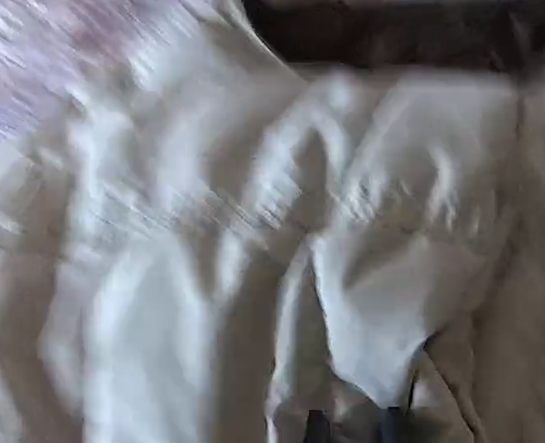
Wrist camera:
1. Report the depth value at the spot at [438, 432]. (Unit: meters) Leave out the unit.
0.100
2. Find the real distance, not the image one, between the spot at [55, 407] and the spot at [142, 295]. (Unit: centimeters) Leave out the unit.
5.4
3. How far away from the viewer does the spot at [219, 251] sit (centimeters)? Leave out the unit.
14.1
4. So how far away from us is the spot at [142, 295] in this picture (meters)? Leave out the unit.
0.150
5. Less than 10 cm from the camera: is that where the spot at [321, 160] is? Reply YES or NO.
NO
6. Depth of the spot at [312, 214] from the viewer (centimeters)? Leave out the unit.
13.6
